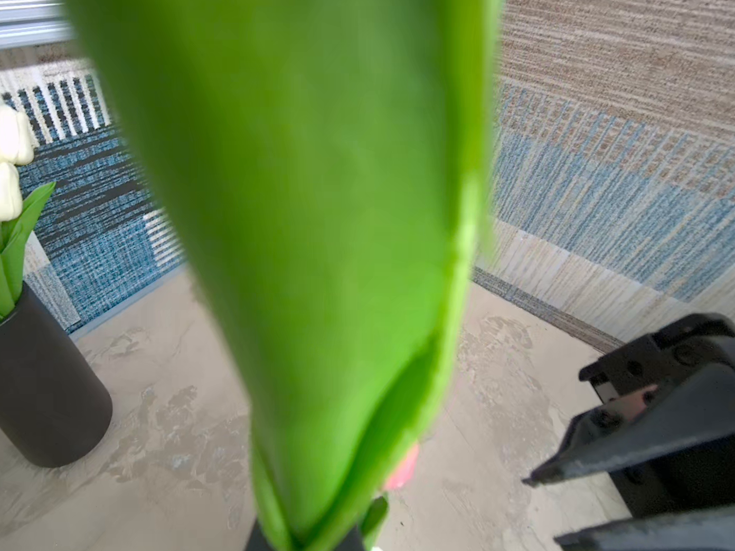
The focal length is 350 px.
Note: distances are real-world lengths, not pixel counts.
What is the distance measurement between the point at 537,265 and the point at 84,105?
29.54 inches

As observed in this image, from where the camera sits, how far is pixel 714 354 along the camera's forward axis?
0.169 metres

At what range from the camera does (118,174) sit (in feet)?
1.487

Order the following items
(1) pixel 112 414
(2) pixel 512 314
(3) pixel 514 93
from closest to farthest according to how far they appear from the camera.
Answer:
(1) pixel 112 414 → (3) pixel 514 93 → (2) pixel 512 314

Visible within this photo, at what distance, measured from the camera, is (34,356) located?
27.6 cm

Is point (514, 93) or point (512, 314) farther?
point (512, 314)

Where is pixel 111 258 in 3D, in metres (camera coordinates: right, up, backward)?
(-0.405, 0.025, -0.498)

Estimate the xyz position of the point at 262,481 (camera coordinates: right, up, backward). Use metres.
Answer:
(-0.024, -0.044, -0.079)

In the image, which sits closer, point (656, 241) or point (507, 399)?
point (507, 399)

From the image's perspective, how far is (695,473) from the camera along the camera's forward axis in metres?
0.172

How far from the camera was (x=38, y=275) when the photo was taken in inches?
16.30

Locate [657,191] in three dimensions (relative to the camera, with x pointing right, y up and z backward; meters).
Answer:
(0.390, 0.110, -0.569)

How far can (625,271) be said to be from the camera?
0.646 meters

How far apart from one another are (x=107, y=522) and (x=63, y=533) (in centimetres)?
4.3

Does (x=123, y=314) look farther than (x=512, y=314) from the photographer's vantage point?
No

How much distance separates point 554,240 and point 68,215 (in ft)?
2.494

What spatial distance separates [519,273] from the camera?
738mm

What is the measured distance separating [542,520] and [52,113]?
722 millimetres

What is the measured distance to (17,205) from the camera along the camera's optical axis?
22.4 cm

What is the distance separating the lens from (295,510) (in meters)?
0.070

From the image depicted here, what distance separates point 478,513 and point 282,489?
1.482 feet

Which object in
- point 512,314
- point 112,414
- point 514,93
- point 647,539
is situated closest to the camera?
point 647,539

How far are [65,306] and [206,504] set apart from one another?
1.139ft
